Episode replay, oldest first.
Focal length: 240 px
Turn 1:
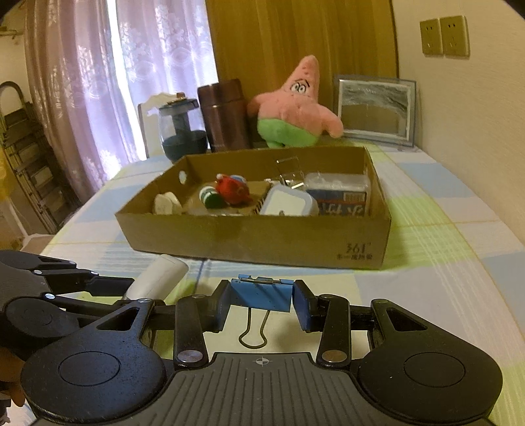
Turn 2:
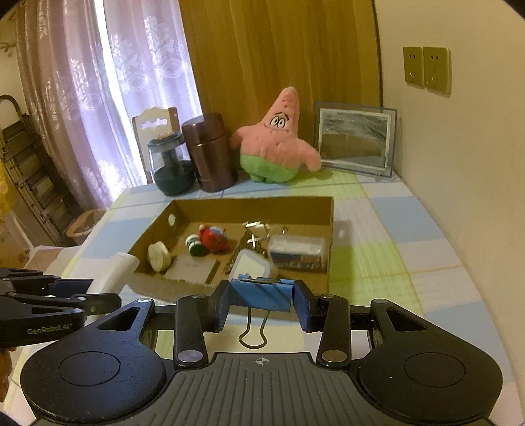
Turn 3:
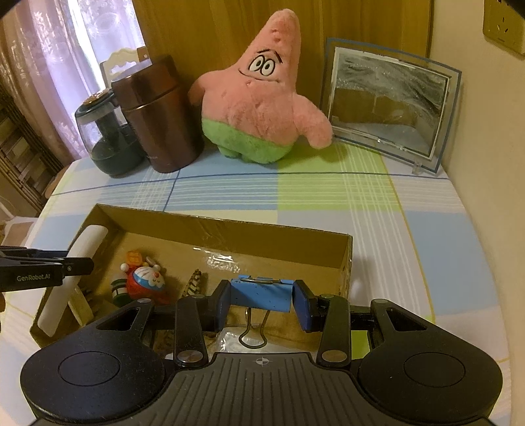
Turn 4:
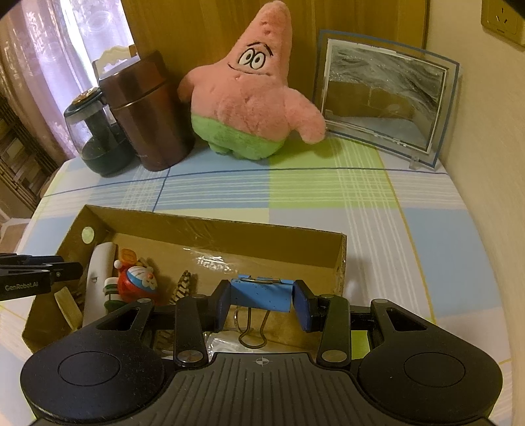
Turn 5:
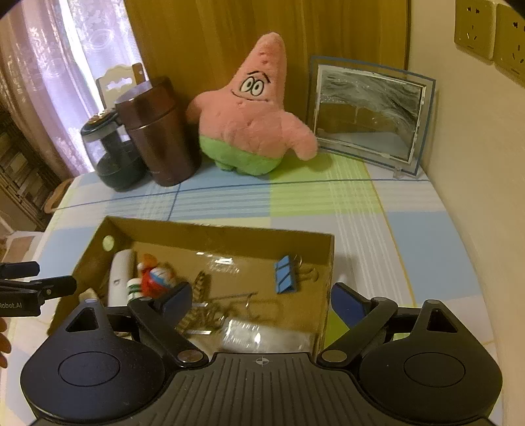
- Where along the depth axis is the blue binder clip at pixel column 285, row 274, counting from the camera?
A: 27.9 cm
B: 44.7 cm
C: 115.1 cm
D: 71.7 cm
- A
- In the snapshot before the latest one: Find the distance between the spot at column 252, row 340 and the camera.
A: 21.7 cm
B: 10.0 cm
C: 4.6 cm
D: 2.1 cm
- A
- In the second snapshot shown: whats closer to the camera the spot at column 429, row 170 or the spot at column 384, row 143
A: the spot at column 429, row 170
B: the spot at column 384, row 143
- A
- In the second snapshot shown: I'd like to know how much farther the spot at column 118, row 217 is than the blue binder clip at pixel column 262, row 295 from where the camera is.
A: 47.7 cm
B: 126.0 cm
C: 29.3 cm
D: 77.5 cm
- A
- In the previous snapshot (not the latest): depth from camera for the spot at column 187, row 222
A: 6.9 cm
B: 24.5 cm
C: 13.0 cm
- B
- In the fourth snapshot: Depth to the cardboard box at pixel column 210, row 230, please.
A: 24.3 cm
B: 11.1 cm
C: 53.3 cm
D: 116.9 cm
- A
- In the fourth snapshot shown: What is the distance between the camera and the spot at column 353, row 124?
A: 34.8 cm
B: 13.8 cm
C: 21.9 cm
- A
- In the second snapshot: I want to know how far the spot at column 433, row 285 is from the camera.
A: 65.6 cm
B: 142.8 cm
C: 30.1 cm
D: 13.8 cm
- C
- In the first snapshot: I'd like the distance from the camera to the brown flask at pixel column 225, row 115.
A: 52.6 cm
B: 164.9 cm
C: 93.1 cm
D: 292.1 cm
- A
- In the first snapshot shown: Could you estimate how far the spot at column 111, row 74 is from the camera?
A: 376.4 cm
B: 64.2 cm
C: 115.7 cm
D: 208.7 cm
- C
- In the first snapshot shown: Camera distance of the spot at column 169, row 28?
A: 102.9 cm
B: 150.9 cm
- A
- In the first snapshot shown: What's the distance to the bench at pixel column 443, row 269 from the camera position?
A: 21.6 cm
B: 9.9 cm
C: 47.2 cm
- A
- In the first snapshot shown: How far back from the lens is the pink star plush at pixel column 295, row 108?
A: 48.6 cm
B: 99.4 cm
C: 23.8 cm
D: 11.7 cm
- A
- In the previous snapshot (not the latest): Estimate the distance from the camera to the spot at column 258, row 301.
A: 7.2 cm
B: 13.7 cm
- B
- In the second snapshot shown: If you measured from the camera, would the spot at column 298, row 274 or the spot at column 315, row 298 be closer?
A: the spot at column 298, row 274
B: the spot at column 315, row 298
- B
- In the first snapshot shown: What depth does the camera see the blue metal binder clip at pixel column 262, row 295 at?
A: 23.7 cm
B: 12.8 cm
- B
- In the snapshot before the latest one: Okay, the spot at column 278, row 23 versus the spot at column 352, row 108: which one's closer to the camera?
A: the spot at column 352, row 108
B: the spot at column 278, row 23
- B
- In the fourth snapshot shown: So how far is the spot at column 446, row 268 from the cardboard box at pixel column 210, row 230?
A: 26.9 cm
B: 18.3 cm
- A
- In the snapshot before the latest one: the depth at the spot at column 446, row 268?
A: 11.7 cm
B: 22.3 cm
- B
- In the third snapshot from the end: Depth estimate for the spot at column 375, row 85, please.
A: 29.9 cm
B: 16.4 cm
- A
